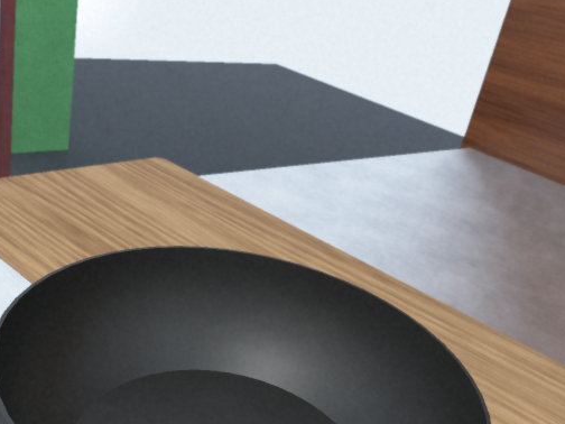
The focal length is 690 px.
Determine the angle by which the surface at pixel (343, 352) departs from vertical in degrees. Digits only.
30
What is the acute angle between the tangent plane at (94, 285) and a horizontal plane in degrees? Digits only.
82
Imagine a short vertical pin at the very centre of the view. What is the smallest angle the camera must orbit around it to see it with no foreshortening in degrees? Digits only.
21
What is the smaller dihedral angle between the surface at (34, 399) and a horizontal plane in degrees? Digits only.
52
